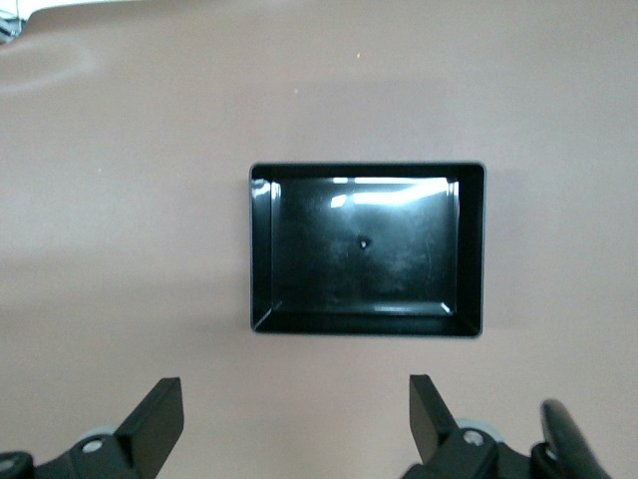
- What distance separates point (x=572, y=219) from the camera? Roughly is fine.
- 60 cm
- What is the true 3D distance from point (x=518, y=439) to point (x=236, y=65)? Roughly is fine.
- 77 cm
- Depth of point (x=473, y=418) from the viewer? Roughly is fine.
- 63 cm
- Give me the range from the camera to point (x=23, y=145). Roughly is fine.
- 68 cm
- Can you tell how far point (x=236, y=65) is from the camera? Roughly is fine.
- 64 cm
